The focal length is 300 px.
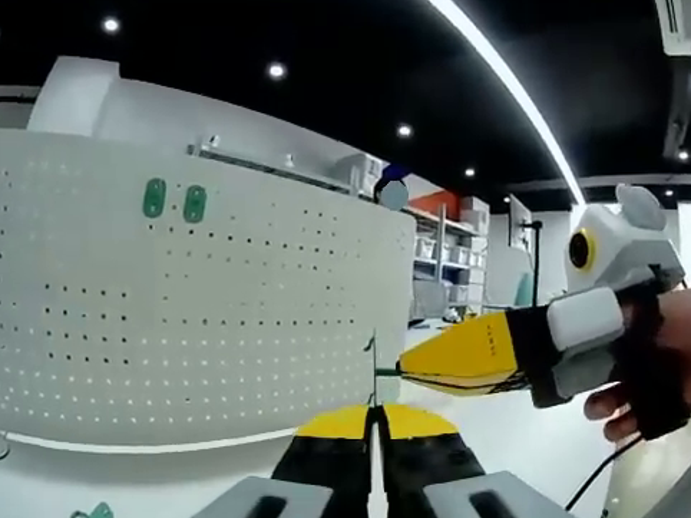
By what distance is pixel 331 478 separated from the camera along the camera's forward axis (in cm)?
6.0

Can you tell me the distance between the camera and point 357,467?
6.5 centimetres

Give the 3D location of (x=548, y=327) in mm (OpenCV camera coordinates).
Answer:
(80, 27, 98)

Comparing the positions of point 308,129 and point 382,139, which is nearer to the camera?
point 308,129

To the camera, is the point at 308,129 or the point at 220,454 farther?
the point at 308,129

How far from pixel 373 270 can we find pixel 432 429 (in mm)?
432

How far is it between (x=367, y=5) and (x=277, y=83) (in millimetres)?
1337

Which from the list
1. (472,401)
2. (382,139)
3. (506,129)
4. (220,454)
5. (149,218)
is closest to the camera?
(149,218)

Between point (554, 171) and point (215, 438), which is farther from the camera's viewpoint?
point (554, 171)

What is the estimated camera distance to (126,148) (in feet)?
0.867

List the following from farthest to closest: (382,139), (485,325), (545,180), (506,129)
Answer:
(545,180) > (382,139) > (506,129) > (485,325)

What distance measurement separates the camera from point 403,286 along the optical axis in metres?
0.555

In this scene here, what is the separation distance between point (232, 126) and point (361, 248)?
276.3 centimetres

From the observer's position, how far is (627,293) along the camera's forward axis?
91 millimetres

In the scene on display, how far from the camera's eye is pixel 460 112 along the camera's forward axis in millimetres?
3052

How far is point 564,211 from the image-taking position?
4569 millimetres

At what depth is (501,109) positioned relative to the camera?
9.247 ft

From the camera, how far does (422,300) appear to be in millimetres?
2433

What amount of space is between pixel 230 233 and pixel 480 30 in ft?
6.524

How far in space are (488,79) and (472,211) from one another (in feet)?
8.408

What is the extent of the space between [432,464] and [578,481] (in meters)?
0.401

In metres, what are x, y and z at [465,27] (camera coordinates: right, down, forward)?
(0.708, -1.444, 1.369)

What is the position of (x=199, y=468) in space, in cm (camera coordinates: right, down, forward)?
(-18.3, 25.2, 27.3)
